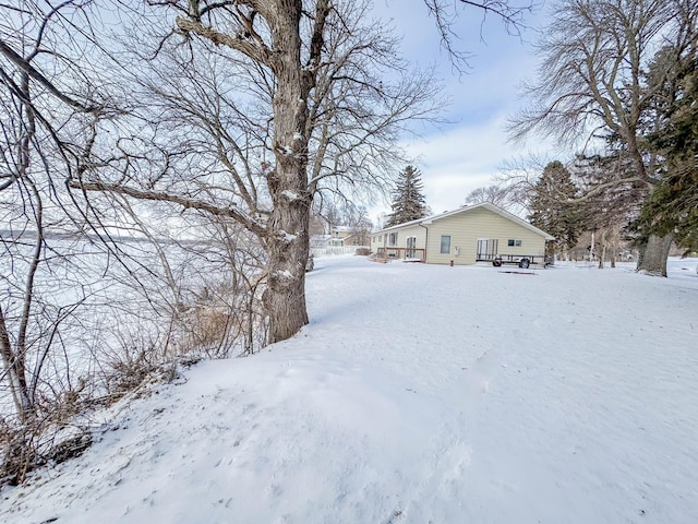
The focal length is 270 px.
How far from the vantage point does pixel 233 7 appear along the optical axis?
14.5ft

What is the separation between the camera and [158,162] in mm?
3594

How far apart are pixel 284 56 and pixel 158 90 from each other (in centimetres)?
307

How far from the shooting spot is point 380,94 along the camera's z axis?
20.2ft

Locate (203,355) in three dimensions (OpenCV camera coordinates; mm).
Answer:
(-2204, 1412, 4070)

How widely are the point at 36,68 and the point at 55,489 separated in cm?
233

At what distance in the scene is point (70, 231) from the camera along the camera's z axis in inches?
73.8

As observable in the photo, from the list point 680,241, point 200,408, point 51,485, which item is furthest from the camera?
point 680,241

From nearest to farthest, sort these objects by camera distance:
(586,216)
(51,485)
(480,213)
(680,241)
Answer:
(51,485) < (680,241) < (586,216) < (480,213)

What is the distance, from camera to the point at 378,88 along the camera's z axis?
6.13 meters

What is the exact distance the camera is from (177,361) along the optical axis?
3.19m

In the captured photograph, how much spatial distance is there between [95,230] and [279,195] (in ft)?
9.30

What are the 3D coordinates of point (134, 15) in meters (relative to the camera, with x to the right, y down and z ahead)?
(-1.89, -2.17, 2.38)

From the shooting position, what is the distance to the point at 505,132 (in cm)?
1075

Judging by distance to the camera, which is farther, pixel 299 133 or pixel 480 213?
pixel 480 213

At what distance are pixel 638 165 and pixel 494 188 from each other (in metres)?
4.82

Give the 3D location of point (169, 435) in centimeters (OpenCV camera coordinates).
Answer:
(-131, 126, 196)

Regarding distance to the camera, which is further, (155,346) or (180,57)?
(180,57)

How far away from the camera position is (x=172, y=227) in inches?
169

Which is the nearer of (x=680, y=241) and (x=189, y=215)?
(x=189, y=215)

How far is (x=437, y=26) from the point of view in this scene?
4539 millimetres

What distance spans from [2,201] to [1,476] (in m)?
1.68

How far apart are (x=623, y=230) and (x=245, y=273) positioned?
20.0m
